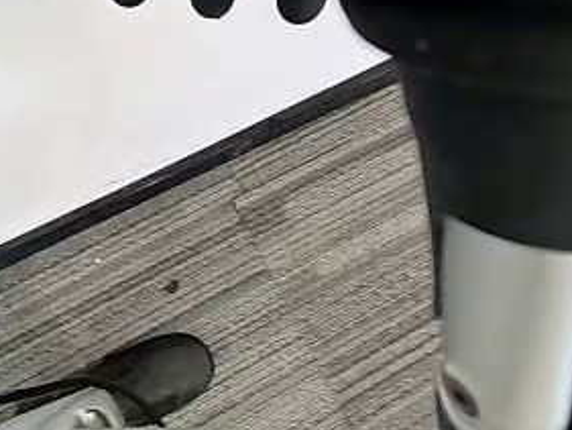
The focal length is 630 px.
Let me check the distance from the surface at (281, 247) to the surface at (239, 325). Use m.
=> 0.080m
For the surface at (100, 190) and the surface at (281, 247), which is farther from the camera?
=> the surface at (281, 247)
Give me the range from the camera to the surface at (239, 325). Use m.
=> 0.578m
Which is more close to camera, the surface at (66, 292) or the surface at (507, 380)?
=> the surface at (507, 380)
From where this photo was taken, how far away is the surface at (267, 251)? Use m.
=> 0.595m
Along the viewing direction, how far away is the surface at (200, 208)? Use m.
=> 0.583m
